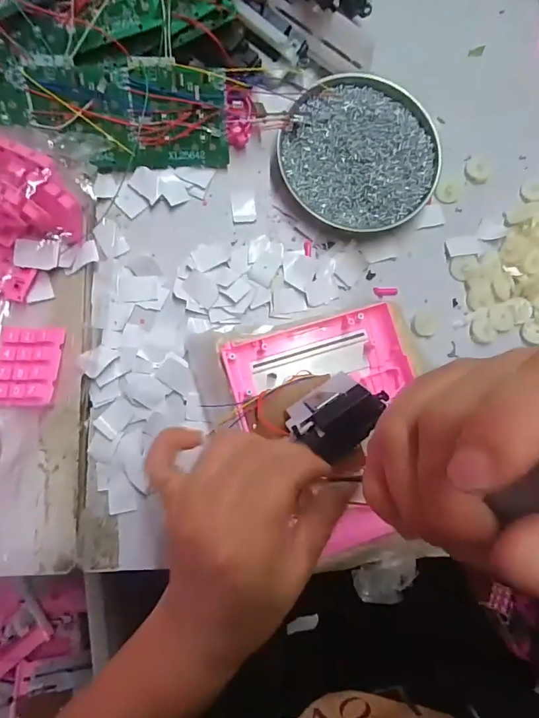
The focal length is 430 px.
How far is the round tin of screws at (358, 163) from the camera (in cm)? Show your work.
Edge pixels: (276, 153), (441, 153)
Real size ≈ 14.1 cm
Apparent size = 441 - 276 = 165 px
Distance = focal length * real size / apparent size = 430 * 14.1 / 165 = 36.7 cm
